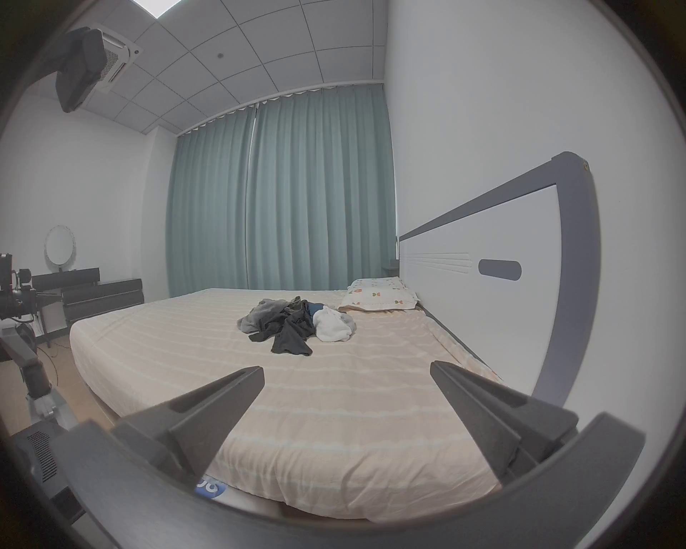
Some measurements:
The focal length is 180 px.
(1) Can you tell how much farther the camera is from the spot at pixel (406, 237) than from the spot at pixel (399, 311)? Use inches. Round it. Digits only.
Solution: 13
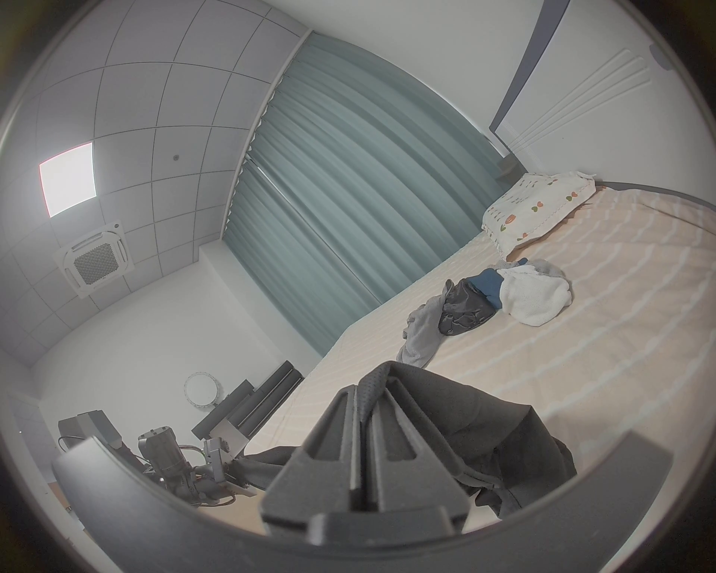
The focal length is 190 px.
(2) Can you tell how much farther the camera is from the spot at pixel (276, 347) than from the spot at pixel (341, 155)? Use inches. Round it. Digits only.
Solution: 47
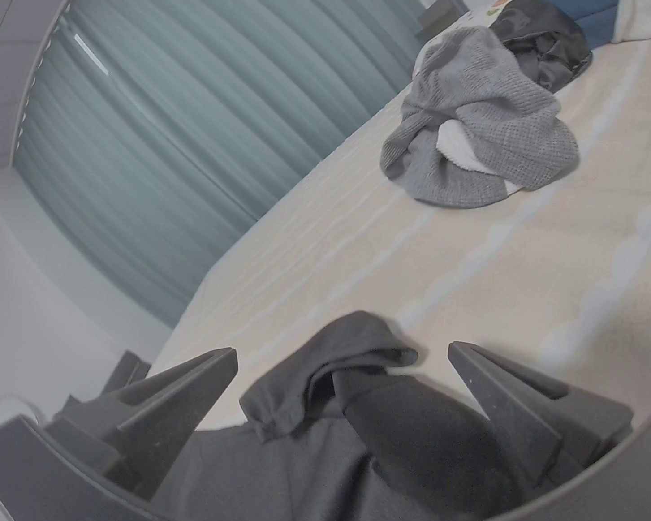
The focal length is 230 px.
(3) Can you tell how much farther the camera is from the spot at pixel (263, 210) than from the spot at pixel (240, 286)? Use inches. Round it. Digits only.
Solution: 38
